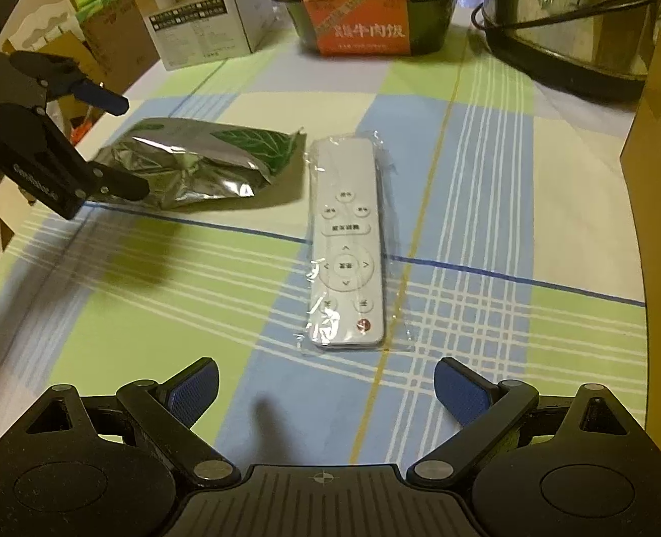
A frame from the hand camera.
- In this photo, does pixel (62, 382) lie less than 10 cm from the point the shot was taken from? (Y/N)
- N
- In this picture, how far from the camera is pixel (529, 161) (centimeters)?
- 24.6 cm
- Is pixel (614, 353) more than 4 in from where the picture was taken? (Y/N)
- Y
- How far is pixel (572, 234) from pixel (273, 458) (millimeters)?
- 221 mm
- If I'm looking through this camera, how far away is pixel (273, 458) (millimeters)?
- 165 mm
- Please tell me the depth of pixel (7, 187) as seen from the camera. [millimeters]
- 912 mm
